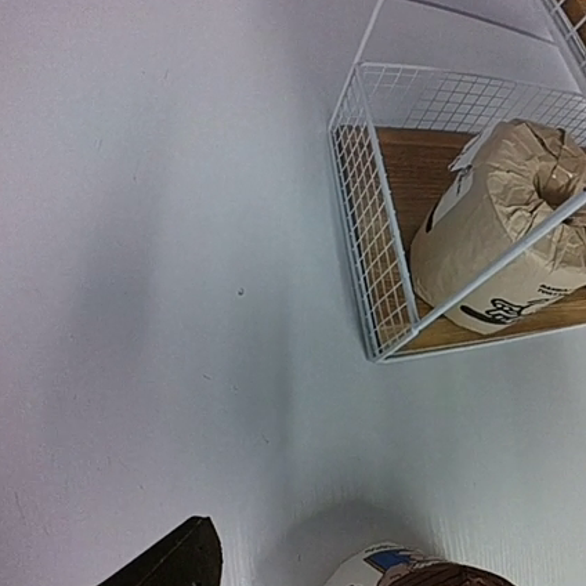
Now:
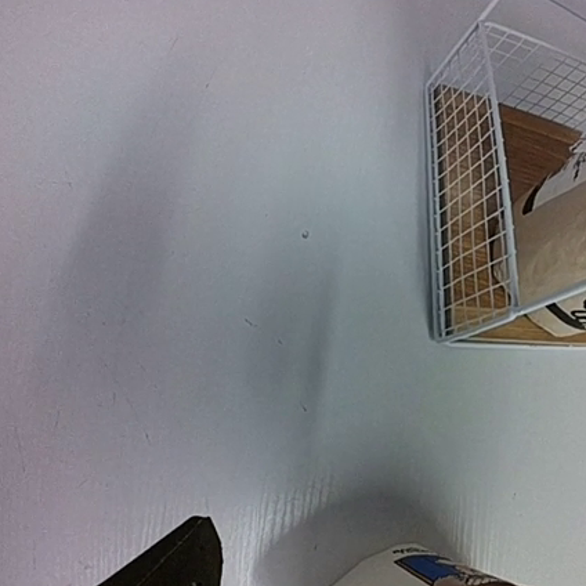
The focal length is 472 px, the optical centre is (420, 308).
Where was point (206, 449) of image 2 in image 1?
[191, 490]
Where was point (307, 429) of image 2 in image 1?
[272, 457]
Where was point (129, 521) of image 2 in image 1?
hidden
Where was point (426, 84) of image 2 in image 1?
[328, 128]
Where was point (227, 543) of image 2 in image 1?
[224, 566]
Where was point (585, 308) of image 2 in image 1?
[495, 307]
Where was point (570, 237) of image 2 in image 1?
[461, 248]
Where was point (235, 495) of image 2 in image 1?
[223, 524]
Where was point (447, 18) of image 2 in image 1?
[342, 57]
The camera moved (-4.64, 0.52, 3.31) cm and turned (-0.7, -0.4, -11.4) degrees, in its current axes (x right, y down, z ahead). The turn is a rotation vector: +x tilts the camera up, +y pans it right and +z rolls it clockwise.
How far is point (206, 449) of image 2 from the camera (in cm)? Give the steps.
Match in image 1: (191, 490)
Lens distortion: too large to triangulate
Depth ≈ 22.1 cm
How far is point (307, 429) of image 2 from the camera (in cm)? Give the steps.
Match in image 1: (272, 457)
Lens distortion: too large to triangulate
Depth ≈ 24.6 cm
